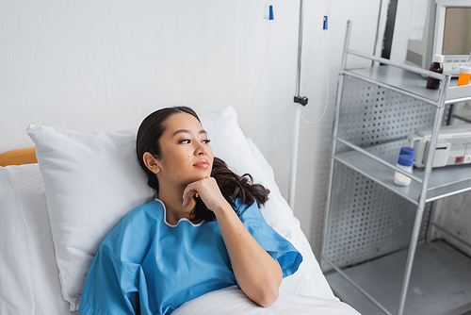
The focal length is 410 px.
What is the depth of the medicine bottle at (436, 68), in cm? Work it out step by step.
Opposite edges: (438, 54), (432, 89)
Physical size ≈ 13.0 cm
Size in the image = √((438 - 432)² + (89 - 54)²) = 36 px
Depth = focal length · physical size / size in the image = 410 · 13.0 / 36 = 148.1 cm
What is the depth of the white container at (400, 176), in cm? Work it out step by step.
Opposite edges: (406, 154), (401, 186)
Physical size ≈ 12.3 cm
Size in the image = √((406 - 401)² + (186 - 154)²) = 32 px
Depth = focal length · physical size / size in the image = 410 · 12.3 / 32 = 157.6 cm
